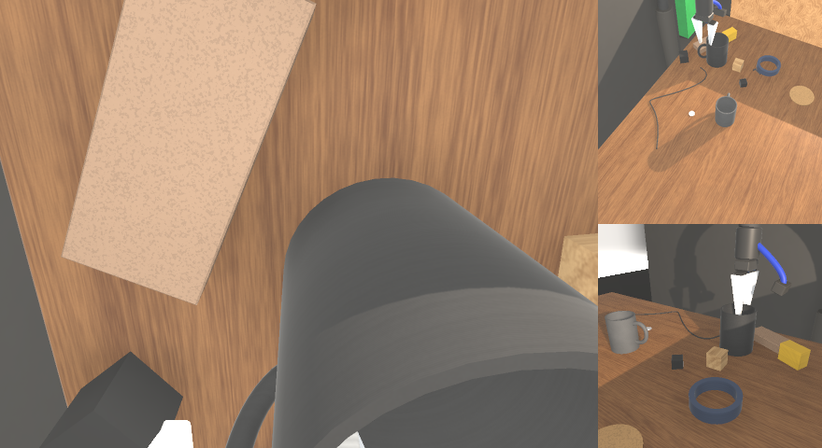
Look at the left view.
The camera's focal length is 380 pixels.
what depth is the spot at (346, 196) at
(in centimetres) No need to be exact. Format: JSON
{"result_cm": 15}
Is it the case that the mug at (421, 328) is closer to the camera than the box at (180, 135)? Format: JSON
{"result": true}
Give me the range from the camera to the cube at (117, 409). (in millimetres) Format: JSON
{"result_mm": 161}
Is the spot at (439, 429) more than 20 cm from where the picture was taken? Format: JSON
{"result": false}
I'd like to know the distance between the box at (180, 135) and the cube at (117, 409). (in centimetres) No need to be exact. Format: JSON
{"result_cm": 12}
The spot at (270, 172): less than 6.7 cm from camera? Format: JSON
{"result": false}
